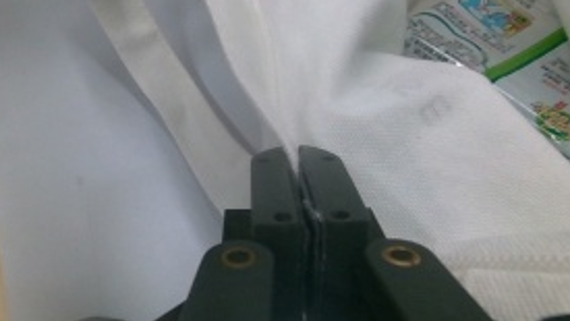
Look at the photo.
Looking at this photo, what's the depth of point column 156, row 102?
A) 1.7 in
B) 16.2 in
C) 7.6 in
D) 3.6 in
C) 7.6 in
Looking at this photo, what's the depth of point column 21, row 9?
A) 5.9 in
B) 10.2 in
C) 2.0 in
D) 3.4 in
B) 10.2 in
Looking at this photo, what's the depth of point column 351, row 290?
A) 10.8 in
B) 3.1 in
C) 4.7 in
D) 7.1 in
B) 3.1 in
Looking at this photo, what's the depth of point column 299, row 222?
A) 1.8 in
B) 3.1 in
B) 3.1 in
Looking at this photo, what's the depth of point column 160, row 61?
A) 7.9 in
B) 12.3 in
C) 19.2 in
A) 7.9 in
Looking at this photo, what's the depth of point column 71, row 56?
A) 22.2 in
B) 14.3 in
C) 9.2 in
C) 9.2 in
